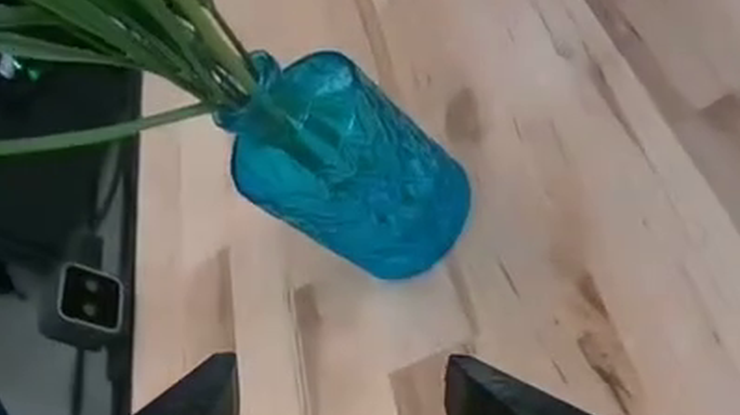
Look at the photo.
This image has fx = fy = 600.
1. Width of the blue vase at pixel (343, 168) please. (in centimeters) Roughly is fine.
About 6 cm.
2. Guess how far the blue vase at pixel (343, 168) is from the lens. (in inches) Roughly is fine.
Roughly 8 in.
